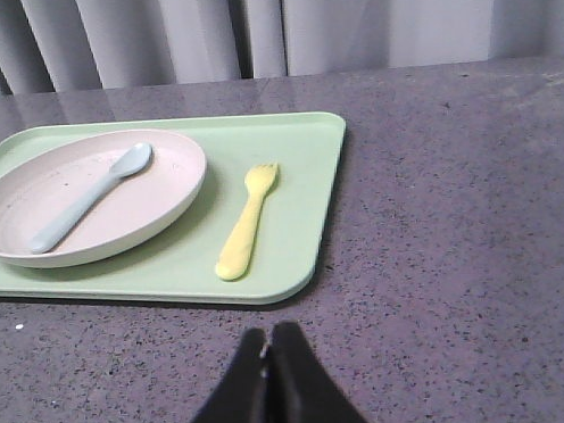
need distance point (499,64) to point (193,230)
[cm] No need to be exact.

I'd say 40 centimeters.

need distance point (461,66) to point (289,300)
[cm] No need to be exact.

I'd say 40 centimeters.

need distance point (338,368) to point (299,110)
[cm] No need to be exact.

I'd say 35 centimeters.

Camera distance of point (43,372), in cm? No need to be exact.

About 34 centimeters.

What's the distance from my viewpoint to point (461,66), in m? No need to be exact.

0.63 meters from the camera.

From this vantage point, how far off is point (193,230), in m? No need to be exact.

0.43 meters.

